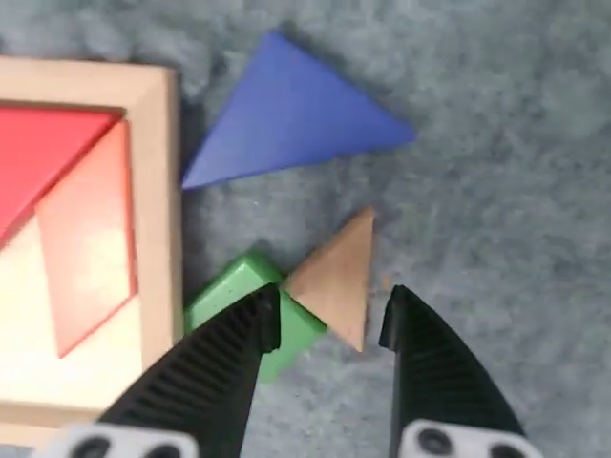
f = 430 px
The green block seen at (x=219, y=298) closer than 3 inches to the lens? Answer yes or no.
No
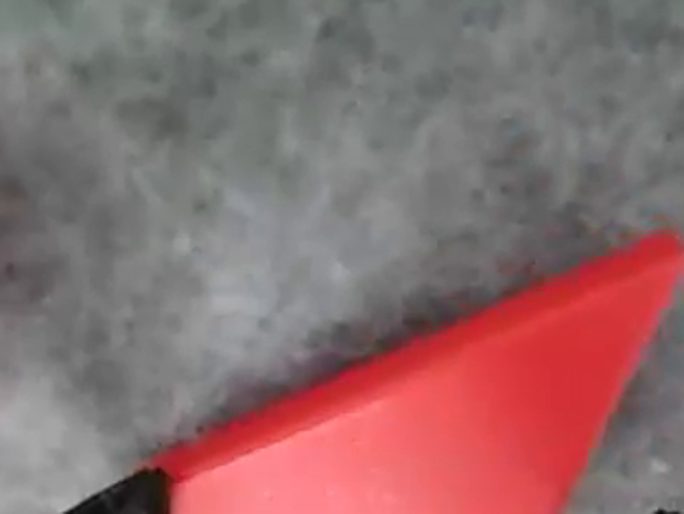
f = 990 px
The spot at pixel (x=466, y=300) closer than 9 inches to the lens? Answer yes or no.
Yes
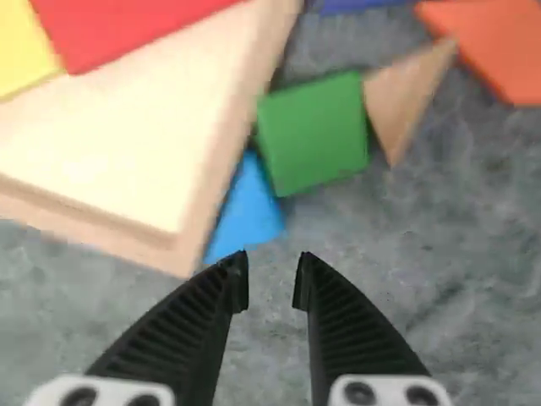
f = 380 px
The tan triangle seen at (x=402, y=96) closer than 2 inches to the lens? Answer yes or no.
No
